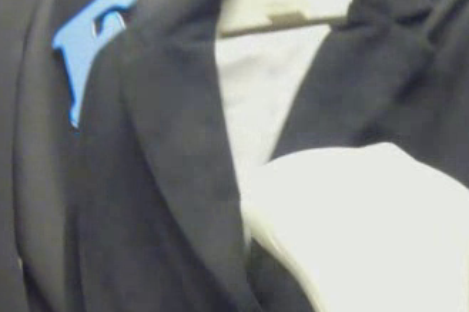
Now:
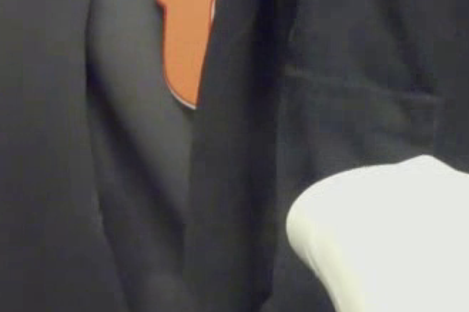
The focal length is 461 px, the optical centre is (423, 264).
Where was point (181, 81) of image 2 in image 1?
hidden
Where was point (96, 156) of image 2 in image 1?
out of view
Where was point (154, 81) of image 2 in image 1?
hidden
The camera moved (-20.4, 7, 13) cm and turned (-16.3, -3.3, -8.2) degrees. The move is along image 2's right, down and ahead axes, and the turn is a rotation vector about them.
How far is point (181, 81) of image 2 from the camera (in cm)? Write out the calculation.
In image 1: hidden, so can't triangulate
Depth ~ 59.9 cm
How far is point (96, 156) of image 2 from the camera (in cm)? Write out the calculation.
In image 1: out of view, so can't triangulate
Depth ~ 65.9 cm
